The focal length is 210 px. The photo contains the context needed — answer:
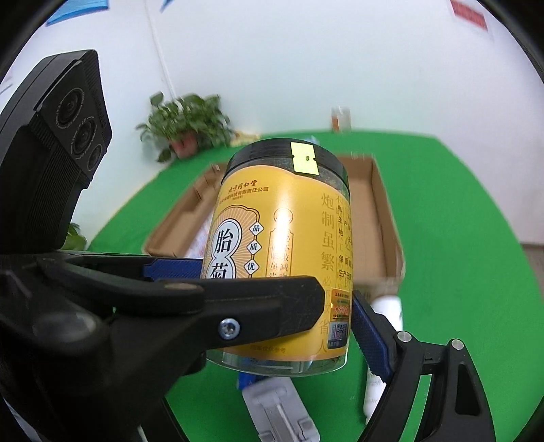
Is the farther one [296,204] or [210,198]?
[210,198]

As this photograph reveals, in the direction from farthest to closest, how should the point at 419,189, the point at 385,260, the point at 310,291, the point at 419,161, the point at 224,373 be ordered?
the point at 419,161
the point at 419,189
the point at 385,260
the point at 224,373
the point at 310,291

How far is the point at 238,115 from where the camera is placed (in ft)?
3.027

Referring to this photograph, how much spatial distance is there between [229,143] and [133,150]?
0.493m

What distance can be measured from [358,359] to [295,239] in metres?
0.205

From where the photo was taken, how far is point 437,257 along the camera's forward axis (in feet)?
0.866

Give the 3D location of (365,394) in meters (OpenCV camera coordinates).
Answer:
(0.102, 0.177, 0.167)

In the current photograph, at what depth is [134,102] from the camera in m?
0.711

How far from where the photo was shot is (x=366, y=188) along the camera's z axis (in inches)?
16.43

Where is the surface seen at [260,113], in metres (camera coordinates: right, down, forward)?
(-0.061, -0.595, 0.894)

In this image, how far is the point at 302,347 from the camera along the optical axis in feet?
0.259

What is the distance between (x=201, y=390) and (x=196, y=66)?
1223 mm

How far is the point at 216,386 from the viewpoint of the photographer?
0.683 ft

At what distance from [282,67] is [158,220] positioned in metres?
0.813

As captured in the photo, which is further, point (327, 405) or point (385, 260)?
point (385, 260)

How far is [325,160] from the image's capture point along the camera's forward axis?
112mm

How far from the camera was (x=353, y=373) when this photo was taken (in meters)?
0.192
